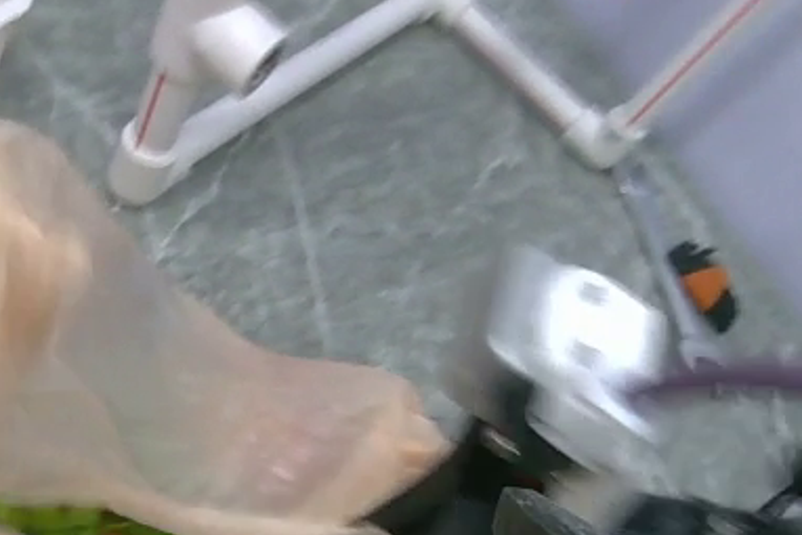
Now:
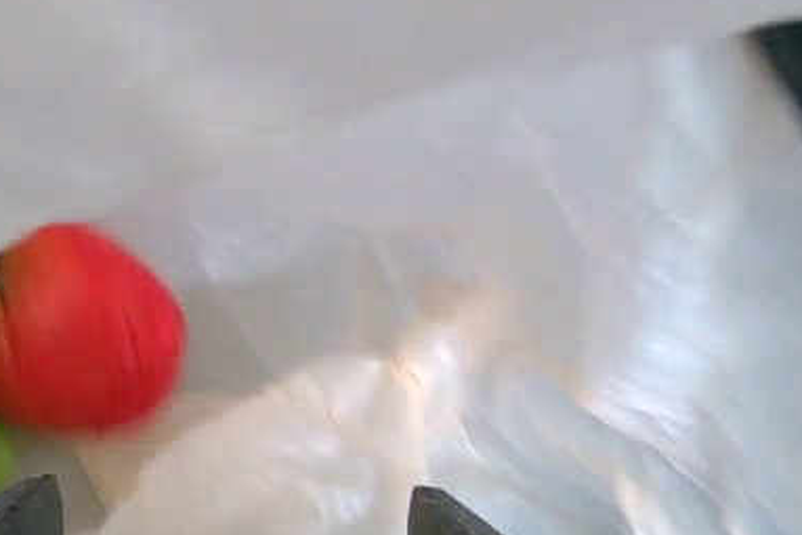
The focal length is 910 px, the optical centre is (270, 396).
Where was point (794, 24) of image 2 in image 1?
moved
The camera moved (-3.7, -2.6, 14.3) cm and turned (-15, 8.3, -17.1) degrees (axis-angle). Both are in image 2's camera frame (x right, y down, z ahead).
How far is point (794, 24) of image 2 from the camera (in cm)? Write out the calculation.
Match in image 1: it moved, so can't triangulate
Estimated depth ≈ 13.4 cm
